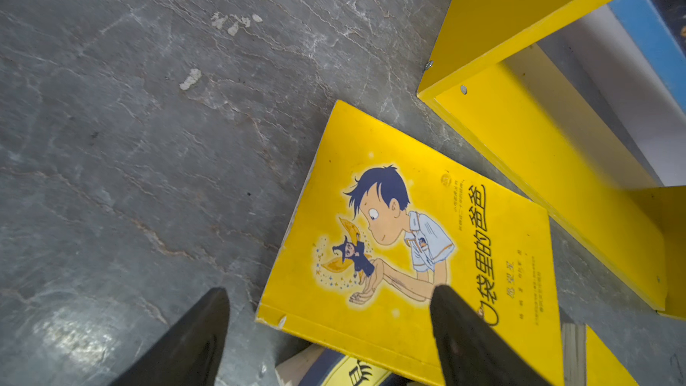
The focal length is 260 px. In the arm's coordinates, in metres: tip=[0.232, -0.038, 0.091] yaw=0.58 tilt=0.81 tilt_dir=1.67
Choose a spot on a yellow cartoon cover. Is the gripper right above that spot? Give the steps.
Yellow cartoon cover: pixel (402, 223)
Spot straight below the gripper: (272, 273)
Gap right in the picture ≈ 0.090 m
Gap up in the picture ≈ 0.027 m
Picture right, in the arm's axes = (cos(yaw), sin(yaw)) = (cos(0.58), sin(0.58)) = (0.836, 0.548)
Picture up, in the arm's axes = (-sin(yaw), cos(yaw)) = (-0.548, 0.836)
Move = gap right × picture right + gap up × picture up = 0.090 × (0.836, 0.548) + 0.027 × (-0.548, 0.836) = (0.060, 0.072) m
Goal = tip + move = (0.232, -0.038) + (0.060, 0.072) = (0.292, 0.034) m
Distance to move = √(0.060² + 0.072²) = 0.094 m
Lined up (within 0.02 m)? 0.094 ≥ 0.02, so no
